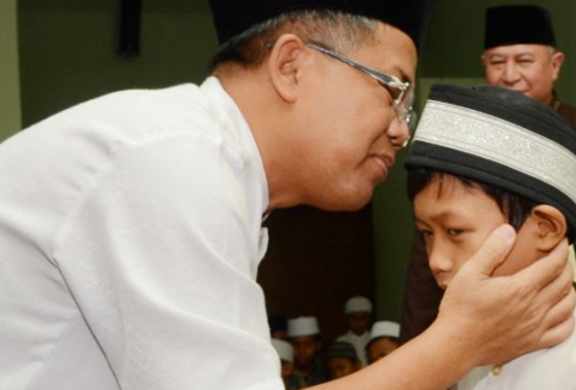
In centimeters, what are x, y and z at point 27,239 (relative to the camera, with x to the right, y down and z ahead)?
(-27, 5, 117)

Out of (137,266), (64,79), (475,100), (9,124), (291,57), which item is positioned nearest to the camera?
(137,266)

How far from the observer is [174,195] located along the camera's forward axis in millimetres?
1094

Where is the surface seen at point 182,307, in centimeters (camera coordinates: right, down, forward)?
(-10, 11, 106)

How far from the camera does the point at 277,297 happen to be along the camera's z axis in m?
9.73

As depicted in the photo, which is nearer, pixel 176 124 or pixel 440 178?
pixel 176 124

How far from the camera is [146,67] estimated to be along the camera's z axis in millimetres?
9688

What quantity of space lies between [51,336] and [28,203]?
0.14 metres

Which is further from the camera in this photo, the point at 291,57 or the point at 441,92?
the point at 441,92

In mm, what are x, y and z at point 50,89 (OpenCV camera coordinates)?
(-1992, -872, 9509)

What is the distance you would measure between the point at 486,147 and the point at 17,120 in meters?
4.22

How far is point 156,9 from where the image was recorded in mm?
9731

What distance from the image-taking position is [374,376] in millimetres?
1166

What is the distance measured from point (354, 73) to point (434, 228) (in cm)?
39

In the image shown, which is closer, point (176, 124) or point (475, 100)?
point (176, 124)

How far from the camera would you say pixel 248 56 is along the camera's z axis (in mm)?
1456

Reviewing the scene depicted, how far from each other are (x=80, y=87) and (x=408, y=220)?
3.26m

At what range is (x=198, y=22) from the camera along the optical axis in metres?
9.80

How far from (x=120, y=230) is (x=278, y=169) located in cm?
34

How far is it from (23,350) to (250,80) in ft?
1.52

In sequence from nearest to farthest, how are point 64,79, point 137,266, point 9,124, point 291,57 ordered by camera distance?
point 137,266 → point 291,57 → point 9,124 → point 64,79

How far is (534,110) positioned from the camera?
167 cm

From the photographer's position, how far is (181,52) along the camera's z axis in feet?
32.1
